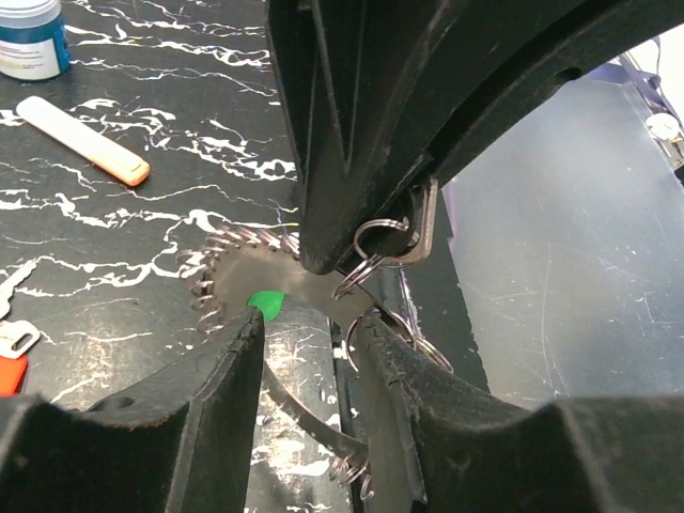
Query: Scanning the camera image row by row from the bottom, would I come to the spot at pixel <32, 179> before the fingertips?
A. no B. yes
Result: A
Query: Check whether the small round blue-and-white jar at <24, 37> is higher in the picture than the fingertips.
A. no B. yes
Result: B
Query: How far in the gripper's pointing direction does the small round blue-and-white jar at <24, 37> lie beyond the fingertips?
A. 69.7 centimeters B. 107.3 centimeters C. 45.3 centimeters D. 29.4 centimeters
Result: D
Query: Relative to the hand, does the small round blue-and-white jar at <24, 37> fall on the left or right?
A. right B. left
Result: B
